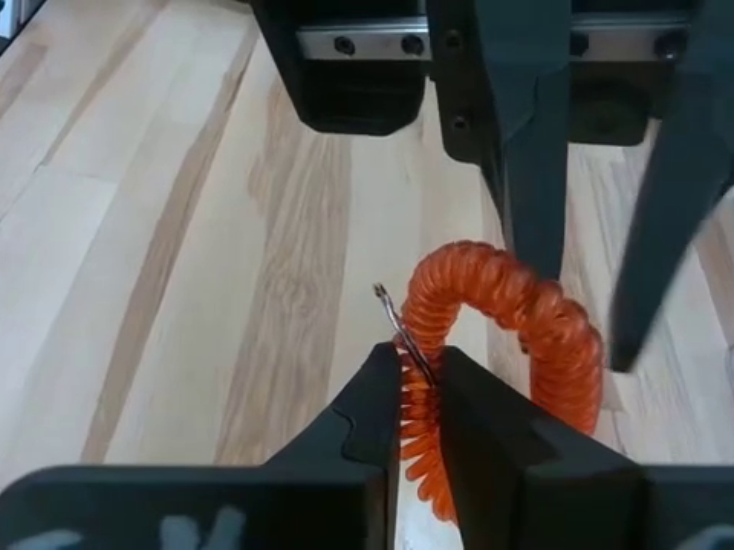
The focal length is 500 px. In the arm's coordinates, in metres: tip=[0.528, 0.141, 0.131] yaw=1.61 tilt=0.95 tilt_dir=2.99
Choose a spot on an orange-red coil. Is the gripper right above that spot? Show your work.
Orange-red coil: pixel (471, 275)
Where the gripper would land: (418, 363)
Offset right in the image: about 0.001 m
Offset up in the image: about 0.006 m
Image right, in the arm's axes = (cos(yaw), sin(yaw)) = (cos(1.61), sin(1.61)) = (-0.039, 0.999)
Image up, in the arm's axes = (-sin(yaw), cos(yaw)) = (-0.999, -0.039)
Move = offset right * image right + offset up * image up = 0.001 * (-0.039, 0.999) + 0.006 * (-0.999, -0.039) = (-0.006, 0.001) m
Goal = tip + move = (0.528, 0.141) + (-0.006, 0.001) = (0.522, 0.142) m
Distance to move = sqrt((-0.006)^2 + 0.001^2) = 0.006 m
Lined up (within 0.02 m)? 0.006 < 0.02, so yes
